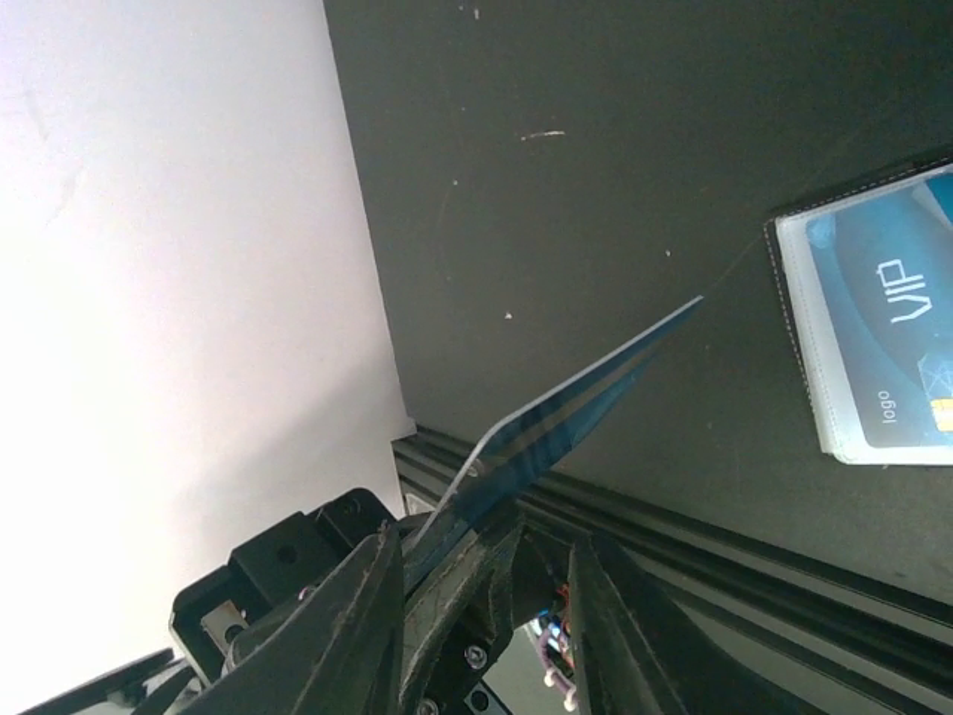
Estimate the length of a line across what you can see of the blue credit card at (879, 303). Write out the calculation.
True span ≈ 8.8 cm
Opposite edges: (879, 194), (879, 446)
Span in pixels = 446 - 194 = 252 px
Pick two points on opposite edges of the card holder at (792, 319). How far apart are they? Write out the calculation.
True span ≈ 10.0 cm
Opposite edges: (859, 186), (859, 464)
Span in pixels = 464 - 186 = 278 px
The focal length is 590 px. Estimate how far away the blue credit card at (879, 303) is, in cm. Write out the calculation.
Depth = focal length * true span / span in pixels = 590 * 8.8 / 252 = 20.6 cm
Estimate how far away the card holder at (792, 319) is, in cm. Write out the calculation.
Depth = focal length * true span / span in pixels = 590 * 10.0 / 278 = 21.2 cm
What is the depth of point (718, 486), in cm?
29.3
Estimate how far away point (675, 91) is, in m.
0.26
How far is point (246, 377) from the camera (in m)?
0.64
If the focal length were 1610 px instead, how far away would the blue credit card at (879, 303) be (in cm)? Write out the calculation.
Depth = focal length * true span / span in pixels = 1610 * 8.8 / 252 = 56.2 cm
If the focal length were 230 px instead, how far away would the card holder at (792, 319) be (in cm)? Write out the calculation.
Depth = focal length * true span / span in pixels = 230 * 10.0 / 278 = 8.3 cm
